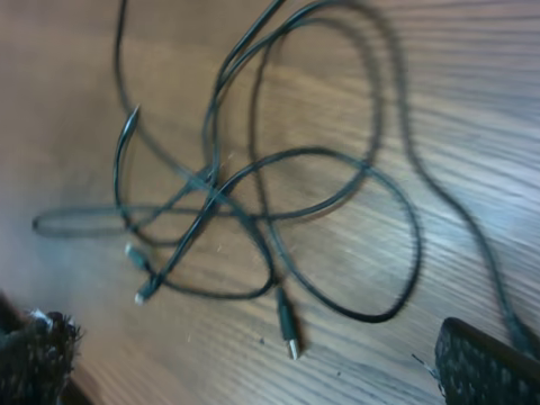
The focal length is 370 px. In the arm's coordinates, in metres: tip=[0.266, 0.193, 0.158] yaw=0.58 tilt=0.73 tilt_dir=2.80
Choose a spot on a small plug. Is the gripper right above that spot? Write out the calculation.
Small plug: at (288, 324)
Where the gripper would land: (384, 284)
Gap right in the picture ≈ -0.067 m
Gap up in the picture ≈ -0.031 m
Picture right, in the arm's axes = (cos(yaw), sin(yaw)) = (cos(0.58), sin(0.58)) = (0.836, 0.548)
Picture up, in the arm's axes = (-sin(yaw), cos(yaw)) = (-0.548, 0.836)
Move = gap right × picture right + gap up × picture up = -0.067 × (0.836, 0.548) + (-0.031) × (-0.548, 0.836) = (-0.039, -0.063) m
Target = tip + move = (0.266, 0.193) + (-0.039, -0.063) = (0.227, 0.130) m
Distance to move = √((-0.039)² + (-0.063)²) = 0.074 m
Lined up (within 0.02 m)? 0.074 ≥ 0.02, so no
